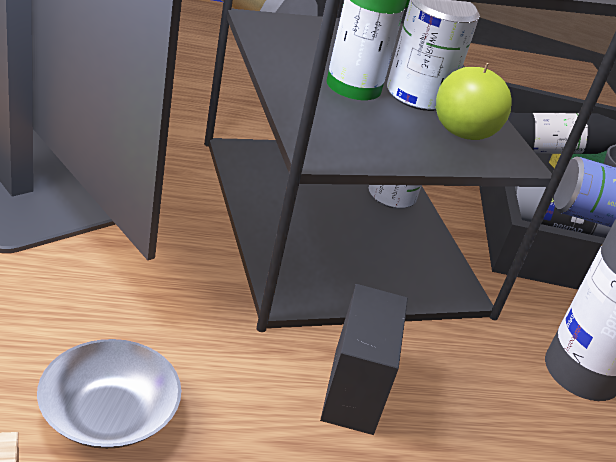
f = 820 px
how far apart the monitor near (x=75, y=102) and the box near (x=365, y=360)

37.2 cm

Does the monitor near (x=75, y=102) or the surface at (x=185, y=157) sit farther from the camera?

the surface at (x=185, y=157)

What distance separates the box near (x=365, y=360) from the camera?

71.5 cm

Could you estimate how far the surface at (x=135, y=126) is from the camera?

71.3 cm

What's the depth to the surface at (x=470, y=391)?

83.9 cm

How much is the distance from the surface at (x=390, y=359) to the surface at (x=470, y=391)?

16.1 cm

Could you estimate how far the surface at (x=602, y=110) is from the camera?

128.6 cm

